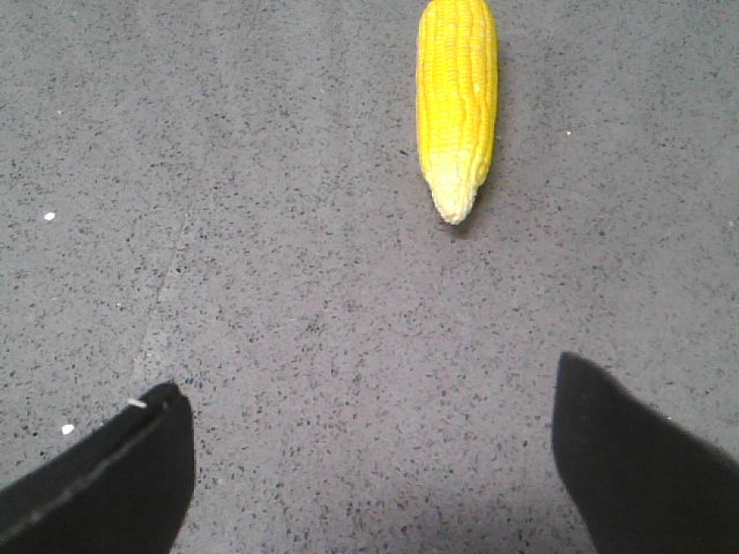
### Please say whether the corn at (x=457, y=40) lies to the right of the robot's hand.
yep

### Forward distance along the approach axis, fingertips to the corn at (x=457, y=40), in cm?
27.8

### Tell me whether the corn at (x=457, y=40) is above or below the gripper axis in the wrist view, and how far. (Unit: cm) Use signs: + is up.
7.6

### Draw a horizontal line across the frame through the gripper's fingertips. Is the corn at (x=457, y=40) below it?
nope

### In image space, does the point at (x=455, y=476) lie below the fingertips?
yep

